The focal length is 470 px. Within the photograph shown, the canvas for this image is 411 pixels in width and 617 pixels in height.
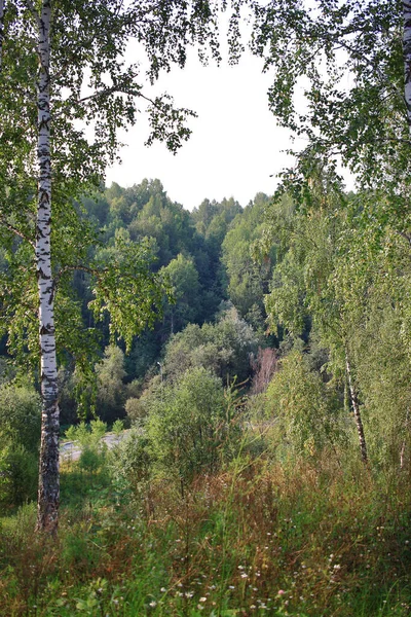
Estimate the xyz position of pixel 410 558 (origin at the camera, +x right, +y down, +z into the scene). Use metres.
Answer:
(1.60, 1.95, 3.70)

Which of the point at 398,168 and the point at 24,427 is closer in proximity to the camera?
the point at 398,168

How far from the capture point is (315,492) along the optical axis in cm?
450

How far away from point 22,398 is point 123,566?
902 inches

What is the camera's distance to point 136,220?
76.2 metres

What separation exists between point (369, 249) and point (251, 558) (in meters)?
3.62

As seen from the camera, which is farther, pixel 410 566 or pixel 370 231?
pixel 370 231

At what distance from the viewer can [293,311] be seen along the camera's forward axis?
36.3 ft

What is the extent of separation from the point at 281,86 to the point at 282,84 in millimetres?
43

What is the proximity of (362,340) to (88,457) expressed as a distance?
19.2 meters

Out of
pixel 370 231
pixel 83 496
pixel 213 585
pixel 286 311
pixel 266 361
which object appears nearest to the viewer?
pixel 213 585

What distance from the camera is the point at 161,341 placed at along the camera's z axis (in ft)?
194

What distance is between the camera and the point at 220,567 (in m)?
3.00

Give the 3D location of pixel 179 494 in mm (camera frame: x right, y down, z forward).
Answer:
(-238, 1684, 4309)

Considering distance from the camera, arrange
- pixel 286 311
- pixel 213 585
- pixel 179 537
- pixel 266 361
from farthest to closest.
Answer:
pixel 266 361 → pixel 286 311 → pixel 179 537 → pixel 213 585

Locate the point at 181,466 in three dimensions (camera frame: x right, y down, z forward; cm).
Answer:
(-75, 489, 1471)

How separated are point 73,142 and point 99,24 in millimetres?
1512

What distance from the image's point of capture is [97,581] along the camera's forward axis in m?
2.59

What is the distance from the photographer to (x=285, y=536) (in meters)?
3.62

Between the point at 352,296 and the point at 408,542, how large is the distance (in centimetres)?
441

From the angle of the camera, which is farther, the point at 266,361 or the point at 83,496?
the point at 266,361

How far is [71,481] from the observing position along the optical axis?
23.2m

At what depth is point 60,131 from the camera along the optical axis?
6449 millimetres
